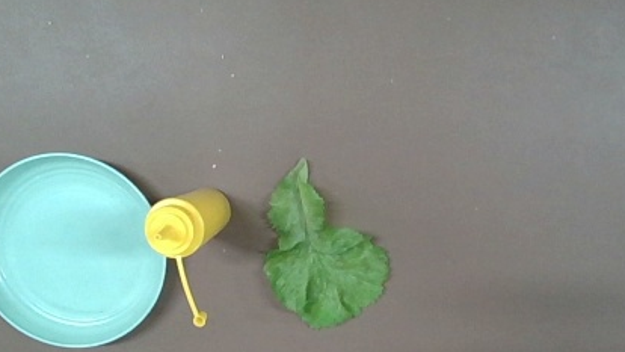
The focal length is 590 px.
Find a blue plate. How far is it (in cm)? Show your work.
Pixel: (67, 266)
Endpoints: (38, 156), (92, 345)
Apparent span = √((92 - 38)² + (345 - 156)²) = 197 px
True span ≈ 19.7 cm
Distance from the camera = focal length × true span / apparent span = 590 × 19.7 / 197 = 59.0 cm
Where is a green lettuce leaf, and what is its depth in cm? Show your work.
Pixel: (328, 272)
Endpoints: (270, 205), (361, 308)
Apparent span = √((361 - 270)² + (308 - 205)²) = 137 px
True span ≈ 14.2 cm
Distance from the camera = focal length × true span / apparent span = 590 × 14.2 / 137 = 61.2 cm
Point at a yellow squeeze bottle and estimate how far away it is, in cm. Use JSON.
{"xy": [184, 221], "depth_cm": 44.9}
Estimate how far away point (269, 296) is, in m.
0.616
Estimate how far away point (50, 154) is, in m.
0.560
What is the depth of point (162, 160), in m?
0.587
